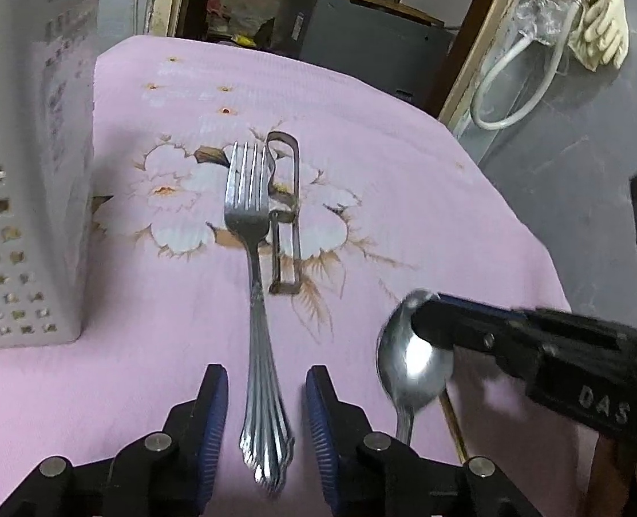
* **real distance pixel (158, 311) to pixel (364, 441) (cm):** 10
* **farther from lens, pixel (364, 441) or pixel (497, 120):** pixel (497, 120)
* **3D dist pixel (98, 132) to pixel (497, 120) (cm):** 88
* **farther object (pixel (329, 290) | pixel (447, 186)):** pixel (447, 186)
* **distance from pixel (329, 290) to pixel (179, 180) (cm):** 11
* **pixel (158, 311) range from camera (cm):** 13
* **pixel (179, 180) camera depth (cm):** 19
